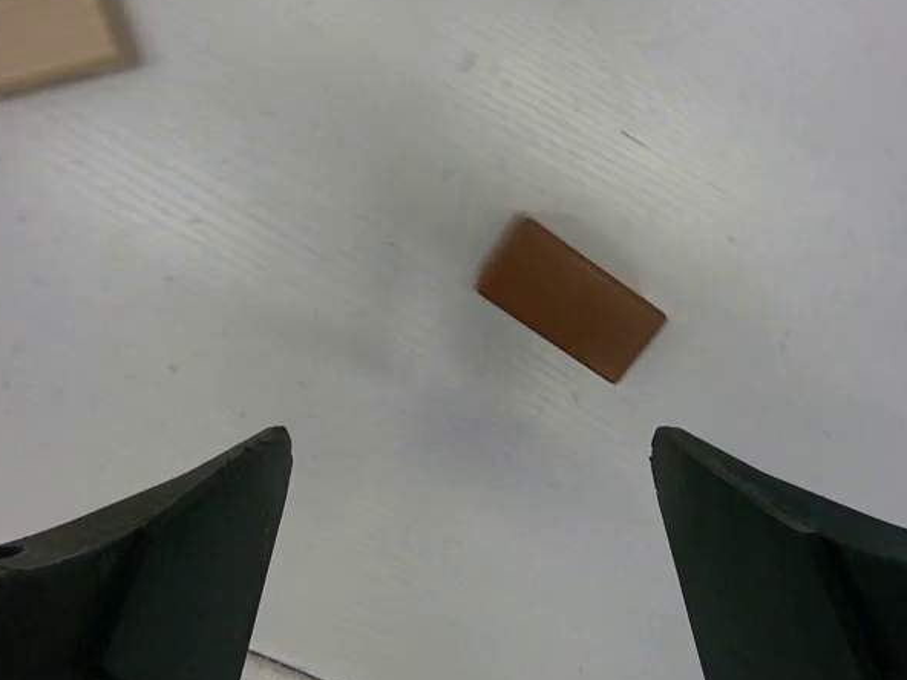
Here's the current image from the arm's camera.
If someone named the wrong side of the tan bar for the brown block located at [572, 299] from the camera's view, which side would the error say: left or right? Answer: Left
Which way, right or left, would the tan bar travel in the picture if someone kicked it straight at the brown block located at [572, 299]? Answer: Right
